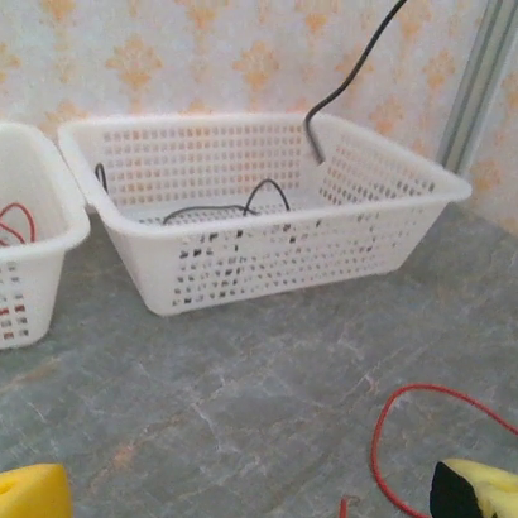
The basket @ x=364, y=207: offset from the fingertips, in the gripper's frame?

Right by 3.7 inches, down by 1.3 inches, forward by 12.8 inches.

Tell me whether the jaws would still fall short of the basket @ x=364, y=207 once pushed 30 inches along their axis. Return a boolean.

False

